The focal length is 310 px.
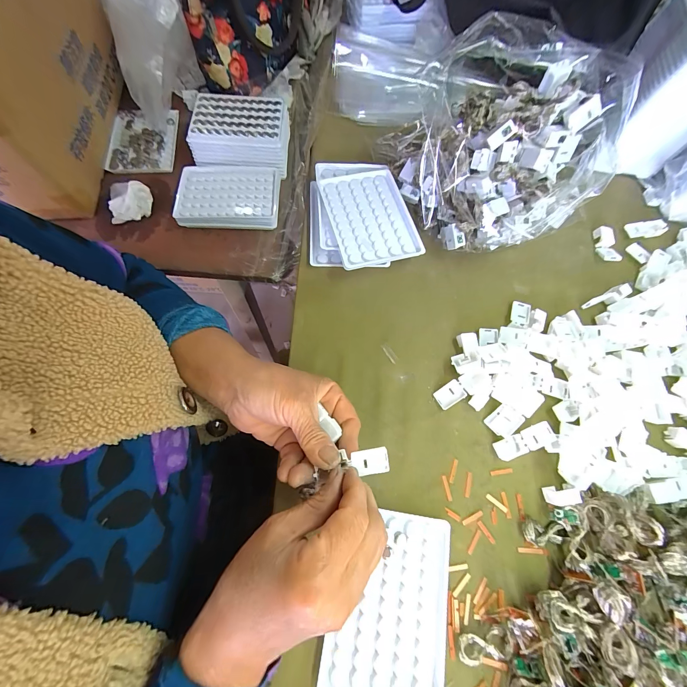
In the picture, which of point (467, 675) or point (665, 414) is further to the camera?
point (665, 414)

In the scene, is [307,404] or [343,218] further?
[343,218]

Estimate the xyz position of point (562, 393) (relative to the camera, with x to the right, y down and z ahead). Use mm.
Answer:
(227, 52, 320)

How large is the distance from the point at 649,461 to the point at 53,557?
471 mm

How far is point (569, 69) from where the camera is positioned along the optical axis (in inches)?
11.82

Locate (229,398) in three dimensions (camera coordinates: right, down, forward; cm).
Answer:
(-9.4, 4.6, 25.5)

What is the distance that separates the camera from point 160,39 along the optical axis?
1.302 feet

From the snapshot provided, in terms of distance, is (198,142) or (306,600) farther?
(198,142)

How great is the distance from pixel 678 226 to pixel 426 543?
1.731ft

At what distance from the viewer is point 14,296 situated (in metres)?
0.18

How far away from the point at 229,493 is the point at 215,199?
36.4 cm

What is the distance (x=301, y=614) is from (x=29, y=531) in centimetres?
15.5

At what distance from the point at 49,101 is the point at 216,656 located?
550 millimetres

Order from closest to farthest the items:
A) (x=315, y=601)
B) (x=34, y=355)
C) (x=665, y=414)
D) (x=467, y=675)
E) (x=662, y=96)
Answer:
(x=315, y=601)
(x=34, y=355)
(x=467, y=675)
(x=665, y=414)
(x=662, y=96)

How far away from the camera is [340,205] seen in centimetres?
36.3

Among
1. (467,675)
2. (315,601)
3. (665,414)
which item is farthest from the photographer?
(665,414)

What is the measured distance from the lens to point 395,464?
0.948 ft

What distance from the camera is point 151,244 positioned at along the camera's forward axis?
0.41m

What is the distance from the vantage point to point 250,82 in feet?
1.47

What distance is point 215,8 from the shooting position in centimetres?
41.8

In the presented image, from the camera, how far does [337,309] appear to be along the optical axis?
0.34 metres

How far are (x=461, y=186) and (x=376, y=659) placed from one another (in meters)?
0.43

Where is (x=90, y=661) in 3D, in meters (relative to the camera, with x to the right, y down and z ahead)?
(-0.135, 0.169, 0.164)
